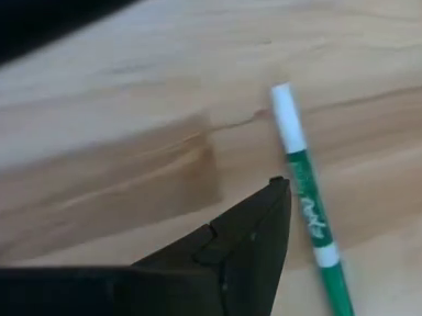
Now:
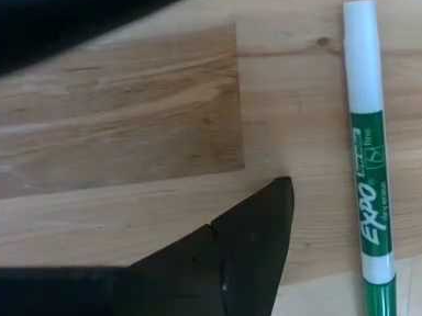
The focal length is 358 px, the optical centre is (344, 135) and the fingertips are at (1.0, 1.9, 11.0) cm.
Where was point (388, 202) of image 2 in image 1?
[323, 207]
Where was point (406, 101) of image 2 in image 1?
[320, 140]
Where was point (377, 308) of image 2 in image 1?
[329, 284]
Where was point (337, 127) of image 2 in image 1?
[278, 165]
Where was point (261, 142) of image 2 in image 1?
[230, 182]
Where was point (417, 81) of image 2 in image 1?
[324, 126]
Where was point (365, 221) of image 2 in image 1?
[310, 223]
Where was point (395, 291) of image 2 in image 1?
[342, 271]
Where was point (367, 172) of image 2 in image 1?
[305, 189]
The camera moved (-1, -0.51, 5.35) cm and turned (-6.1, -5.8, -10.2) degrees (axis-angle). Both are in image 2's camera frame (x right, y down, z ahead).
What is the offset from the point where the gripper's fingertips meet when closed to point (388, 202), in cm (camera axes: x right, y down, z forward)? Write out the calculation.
Same point in image 1: (323, 207)
Lens distortion: small
Without the rotation = (323, 207) rotated by (6.1, 5.8, 10.2) degrees = (350, 167)
Disparity in x = 350 - 388 = -38 px
Pixels from centre = 350 - 344 = 6 px
Depth = (focal length * move right - pixels from centre * move ahead) / disparity = (358 * (-1) - 6 * 5.35) / (-38) = (-358 - 32.1) / (-38) = -390.1 / (-38) = 10.3 cm
Right of the camera = (x - centre x) * depth / focal length = (388 - 344) * 10.3 / 358 = 1.3 cm
Down from the camera = (y - centre y) * depth / focal length = (202 - 135) * 10.3 / 358 = 1.9 cm
From the fingertips = (right, down, depth) - fingertips = (1.3, 1.9, 10.3) - (1.0, 1.9, 11.0) = (0.3, 0.0, -0.7) cm
Would the fingertips close on that exact spot? yes
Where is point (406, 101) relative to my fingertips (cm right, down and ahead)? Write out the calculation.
Same point in image 1: (320, 140)
Lens distortion: small
Without the rotation = (320, 140) rotated by (6.1, 5.8, 10.2) degrees = (359, 101)
Disparity in x = 359 - 406 = -47 px
Pixels from centre = 359 - 344 = 15 px
Depth = (focal length * move right - pixels from centre * move ahead) / disparity = (358 * (-1) - 15 * 5.35) / (-47) = (-358 - 80.25) / (-47) = -438.25 / (-47) = 9.3 cm
Right of the camera = (x - centre x) * depth / focal length = (406 - 344) * 9.3 / 358 = 1.6 cm
Down from the camera = (y - centre y) * depth / focal length = (101 - 135) * 9.3 / 358 = -0.9 cm
From the fingertips = (right, down, depth) - fingertips = (1.6, -0.9, 9.3) - (1.0, 1.9, 11.0) = (0.6, -2.8, -1.7) cm
Would the fingertips close on that exact spot? no
